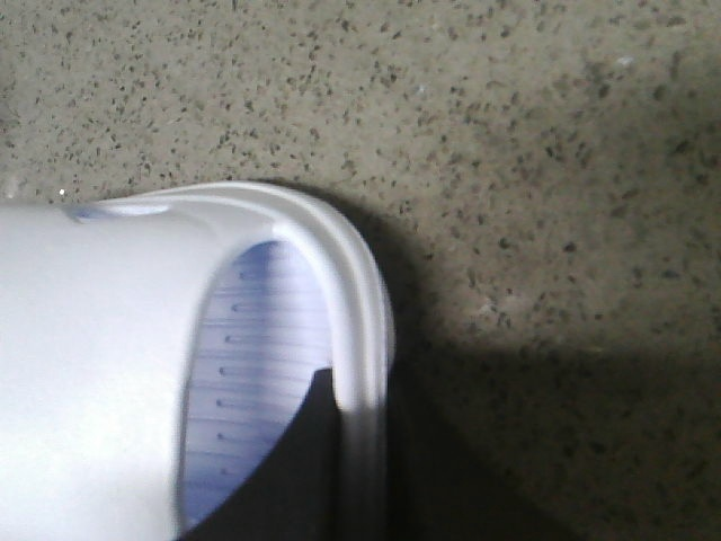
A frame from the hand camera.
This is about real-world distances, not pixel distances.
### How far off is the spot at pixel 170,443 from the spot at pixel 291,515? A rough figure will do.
7 cm.

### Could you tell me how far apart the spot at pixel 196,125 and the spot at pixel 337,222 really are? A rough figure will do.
8 cm.

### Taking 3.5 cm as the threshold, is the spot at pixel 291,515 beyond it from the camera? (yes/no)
Yes.

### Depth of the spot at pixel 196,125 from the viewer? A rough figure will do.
18 cm.

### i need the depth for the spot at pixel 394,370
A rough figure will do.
11 cm.

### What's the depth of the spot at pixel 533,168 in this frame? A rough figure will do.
13 cm.

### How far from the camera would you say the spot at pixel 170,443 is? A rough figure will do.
13 cm.

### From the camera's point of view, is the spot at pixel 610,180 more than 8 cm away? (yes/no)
Yes.

